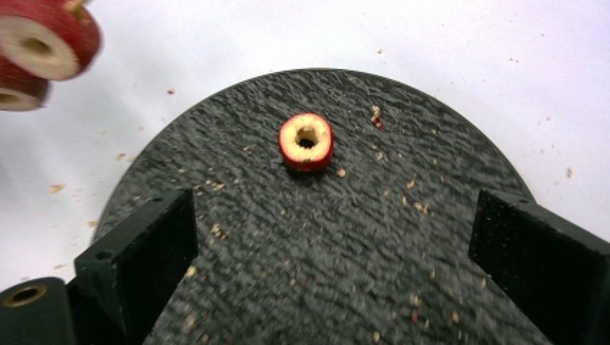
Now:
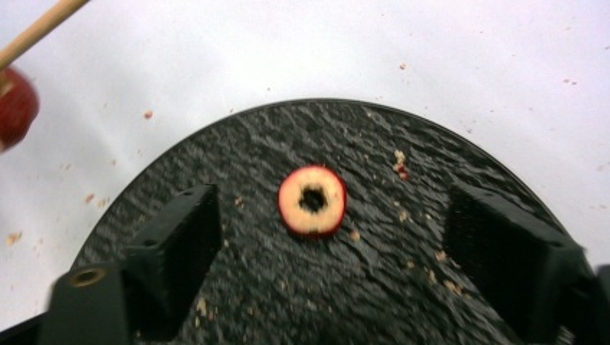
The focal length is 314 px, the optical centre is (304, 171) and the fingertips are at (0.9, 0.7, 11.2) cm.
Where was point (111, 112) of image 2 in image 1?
[140, 91]
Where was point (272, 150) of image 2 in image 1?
[274, 109]
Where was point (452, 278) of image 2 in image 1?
[420, 201]
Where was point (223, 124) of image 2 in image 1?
[233, 89]
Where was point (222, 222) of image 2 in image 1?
[231, 165]
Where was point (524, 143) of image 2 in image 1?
[479, 105]
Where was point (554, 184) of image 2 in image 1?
[504, 134]
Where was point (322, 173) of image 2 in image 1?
[313, 117]
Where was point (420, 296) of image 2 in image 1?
[395, 217]
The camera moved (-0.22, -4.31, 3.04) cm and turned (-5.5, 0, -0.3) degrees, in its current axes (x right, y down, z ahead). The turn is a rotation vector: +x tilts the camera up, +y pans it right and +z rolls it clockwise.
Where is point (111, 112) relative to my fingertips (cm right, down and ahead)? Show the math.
Match in image 1: (140, 91)
Lens distortion: small
Corrected for the turn = (140, 91) rotated by (5.5, 0, 0.3) degrees = (136, 57)
Disparity in y = 57 − 112 = -55 px
Pixels from centre = 57 − 171 = -114 px
Depth = (focal length × move down − pixels from centre × move ahead) ÷ disparity = (314 × (-4.31) − (-114) × 3.04) ÷ (-55) = (-1353.34 − (-346.56)) ÷ (-55) = -1006.78 ÷ (-55) = 18.3 cm
Right of the camera = (x − centre x) × depth ÷ focal length = (111 − 304) × 18.3 ÷ 314 = -11.2 cm
Down from the camera = (y − centre y) × depth ÷ focal length = (112 − 171) × 18.3 ÷ 314 = -3.4 cm
Offset = (right, down, depth) − fingertips = (-11.2, -3.4, 18.3) − (0.9, 0.7, 11.2) = (-12.1, -4.1, 7.1) cm
Between the fingers? no
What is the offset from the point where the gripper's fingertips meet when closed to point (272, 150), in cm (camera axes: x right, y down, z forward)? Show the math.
Match in image 1: (274, 109)
Lens distortion: small
Corrected for the turn = (274, 109) rotated by (5.5, 0, 0.3) degrees = (274, 77)
Disparity in y = 77 − 150 = -73 px
Pixels from centre = 77 − 171 = -94 px
Depth = (focal length × move down − pixels from centre × move ahead) ÷ disparity = (314 × (-4.31) − (-94) × 3.04) ÷ (-73) = (-1353.34 − (-285.76)) ÷ (-73) = -1067.58 ÷ (-73) = 14.6 cm
Right of the camera = (x − centre x) × depth ÷ focal length = (272 − 304) × 14.6 ÷ 314 = -1.5 cm
Down from the camera = (y − centre y) × depth ÷ focal length = (150 − 171) × 14.6 ÷ 314 = -1.0 cm
Offset = (right, down, depth) − fingertips = (-1.5, -1.0, 14.6) − (0.9, 0.7, 11.2) = (-2.4, -1.7, 3.4) cm
Between the fingers? no
